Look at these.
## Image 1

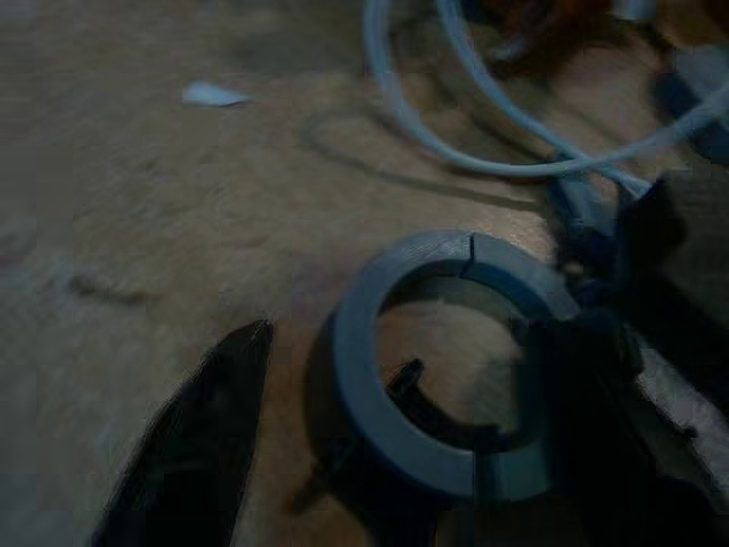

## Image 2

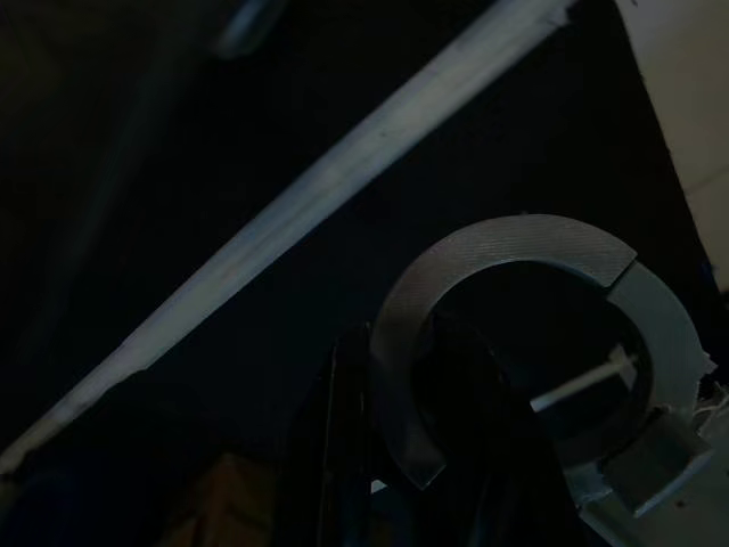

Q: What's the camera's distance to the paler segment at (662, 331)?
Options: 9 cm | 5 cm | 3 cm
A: 9 cm
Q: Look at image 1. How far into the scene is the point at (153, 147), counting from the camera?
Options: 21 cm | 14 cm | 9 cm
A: 14 cm
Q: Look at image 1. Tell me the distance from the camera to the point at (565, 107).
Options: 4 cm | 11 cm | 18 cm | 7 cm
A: 18 cm
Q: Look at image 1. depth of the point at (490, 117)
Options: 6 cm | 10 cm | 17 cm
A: 17 cm
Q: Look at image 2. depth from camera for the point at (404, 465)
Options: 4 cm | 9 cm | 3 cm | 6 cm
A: 9 cm
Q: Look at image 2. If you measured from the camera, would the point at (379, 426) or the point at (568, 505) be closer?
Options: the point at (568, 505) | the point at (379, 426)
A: the point at (568, 505)
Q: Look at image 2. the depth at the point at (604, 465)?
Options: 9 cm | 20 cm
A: 9 cm
